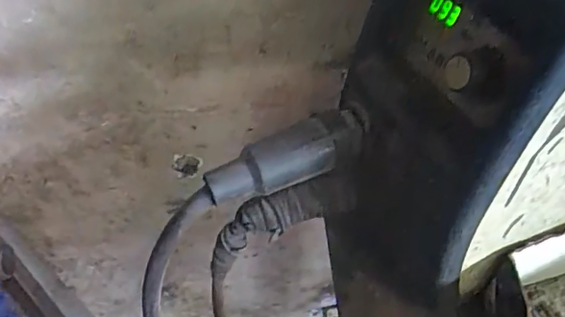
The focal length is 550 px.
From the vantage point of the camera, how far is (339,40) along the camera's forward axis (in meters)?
0.550

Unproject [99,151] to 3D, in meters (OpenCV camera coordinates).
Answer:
(-0.212, -0.008, 0.641)

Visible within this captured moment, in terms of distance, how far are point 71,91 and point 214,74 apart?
0.497ft

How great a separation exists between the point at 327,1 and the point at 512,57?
271 mm

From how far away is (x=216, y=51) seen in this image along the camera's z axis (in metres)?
0.556

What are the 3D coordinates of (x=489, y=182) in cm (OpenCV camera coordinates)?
(10.7, 1.3, 28.6)

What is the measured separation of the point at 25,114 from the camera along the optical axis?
59.5cm

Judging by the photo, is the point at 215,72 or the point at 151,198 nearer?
the point at 215,72

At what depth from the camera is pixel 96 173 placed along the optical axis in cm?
66.5

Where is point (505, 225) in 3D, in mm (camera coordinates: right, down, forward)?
(133, 40, 330)

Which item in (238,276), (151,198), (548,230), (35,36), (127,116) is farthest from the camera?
(238,276)

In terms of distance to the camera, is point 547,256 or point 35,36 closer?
point 547,256

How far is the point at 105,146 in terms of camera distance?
637 millimetres

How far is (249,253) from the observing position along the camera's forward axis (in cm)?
78.3

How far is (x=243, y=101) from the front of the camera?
0.590 m

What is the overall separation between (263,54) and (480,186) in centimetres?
33.2

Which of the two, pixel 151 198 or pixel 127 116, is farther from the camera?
pixel 151 198

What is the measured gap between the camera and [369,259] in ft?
1.298

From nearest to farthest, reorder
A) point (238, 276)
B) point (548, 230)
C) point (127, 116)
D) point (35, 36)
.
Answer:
point (548, 230) → point (35, 36) → point (127, 116) → point (238, 276)

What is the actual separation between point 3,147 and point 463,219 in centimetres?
52.7

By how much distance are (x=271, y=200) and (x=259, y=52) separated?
0.780 ft

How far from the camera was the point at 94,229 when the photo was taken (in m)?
0.725

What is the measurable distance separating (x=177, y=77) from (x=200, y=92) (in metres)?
0.029
